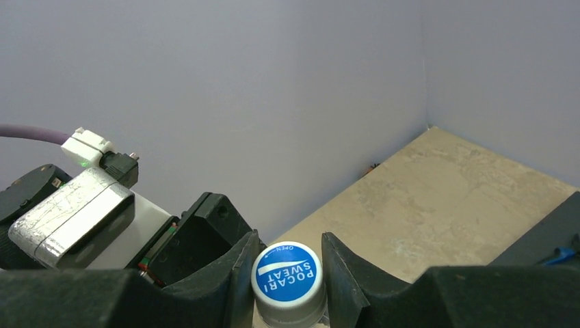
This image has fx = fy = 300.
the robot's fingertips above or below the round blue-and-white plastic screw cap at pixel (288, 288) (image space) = above
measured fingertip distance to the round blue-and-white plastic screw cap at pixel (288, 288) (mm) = 37
